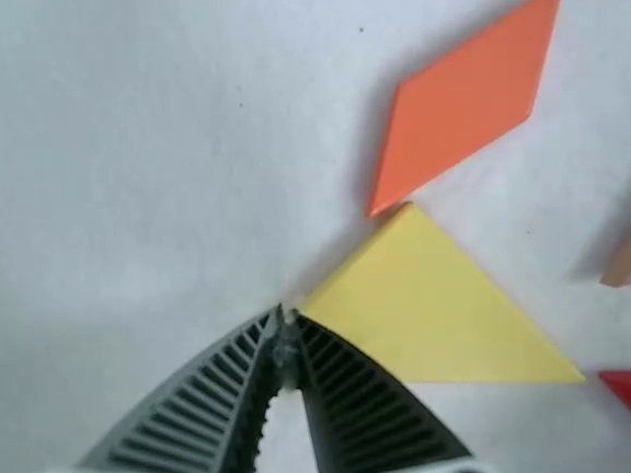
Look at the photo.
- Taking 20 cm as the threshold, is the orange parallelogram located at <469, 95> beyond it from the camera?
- No.
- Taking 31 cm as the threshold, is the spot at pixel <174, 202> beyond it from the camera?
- No.
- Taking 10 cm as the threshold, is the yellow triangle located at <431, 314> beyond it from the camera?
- Yes.
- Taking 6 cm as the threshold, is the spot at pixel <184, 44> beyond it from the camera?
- Yes.
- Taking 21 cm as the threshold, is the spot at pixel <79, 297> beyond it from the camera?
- No.
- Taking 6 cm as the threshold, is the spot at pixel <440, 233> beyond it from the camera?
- Yes.
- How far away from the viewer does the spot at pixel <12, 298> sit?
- 13.9 cm.
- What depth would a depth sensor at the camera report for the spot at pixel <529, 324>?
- 13.0 cm.
